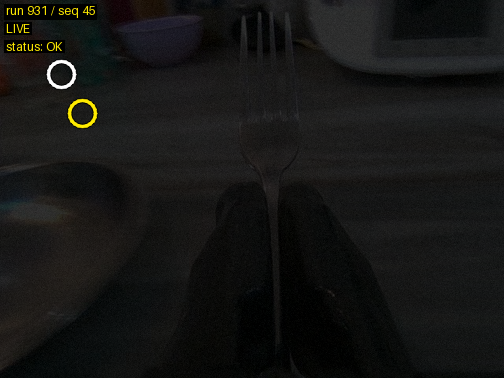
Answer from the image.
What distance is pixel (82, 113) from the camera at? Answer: 36.1 cm
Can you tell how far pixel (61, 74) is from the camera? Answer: 37.5 cm
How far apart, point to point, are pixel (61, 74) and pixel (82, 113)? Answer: 6.1 cm
